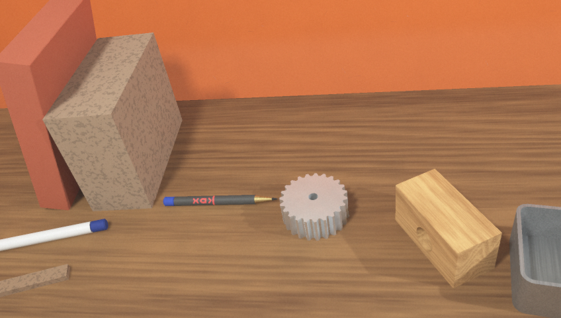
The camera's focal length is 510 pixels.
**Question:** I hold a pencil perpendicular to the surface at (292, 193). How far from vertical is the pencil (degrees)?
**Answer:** 0°.

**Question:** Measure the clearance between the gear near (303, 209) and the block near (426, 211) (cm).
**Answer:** 3.7 cm.

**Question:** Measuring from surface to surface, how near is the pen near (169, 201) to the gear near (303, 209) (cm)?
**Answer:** 0.9 cm.

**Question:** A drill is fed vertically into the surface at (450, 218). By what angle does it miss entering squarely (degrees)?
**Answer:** 0°.

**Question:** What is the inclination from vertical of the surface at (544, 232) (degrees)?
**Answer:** 0°.

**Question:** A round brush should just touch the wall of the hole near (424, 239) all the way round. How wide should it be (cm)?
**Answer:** 1.9 cm.

